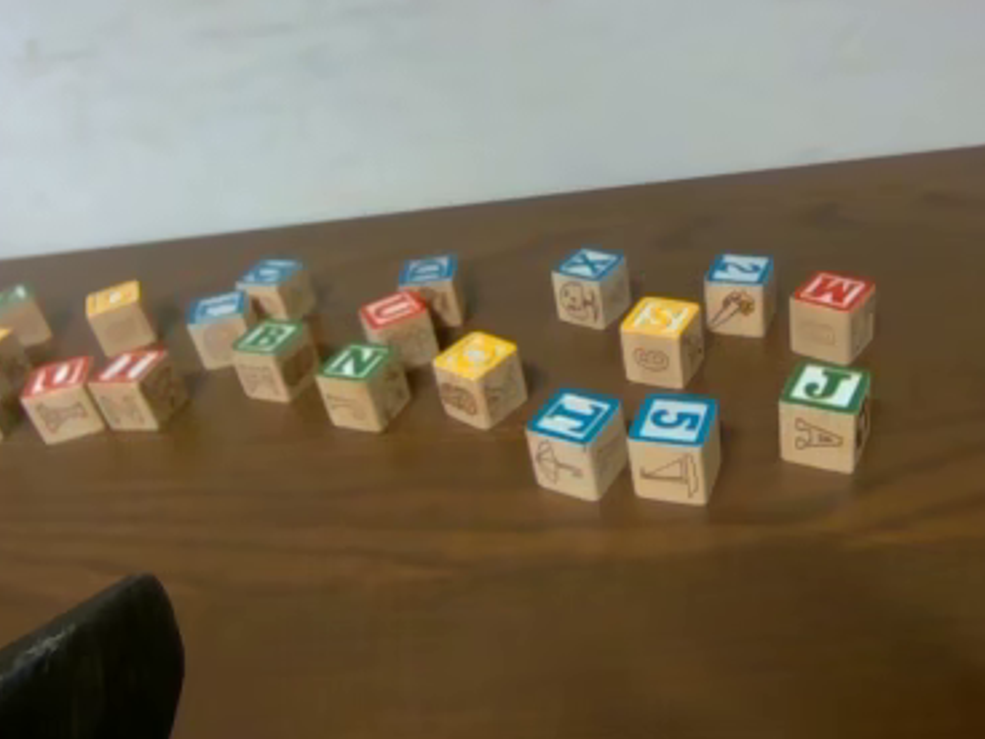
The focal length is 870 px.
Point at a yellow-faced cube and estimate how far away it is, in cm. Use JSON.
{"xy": [480, 373], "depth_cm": 38.6}
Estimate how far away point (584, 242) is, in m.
0.547
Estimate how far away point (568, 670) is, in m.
0.283
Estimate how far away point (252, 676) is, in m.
0.299
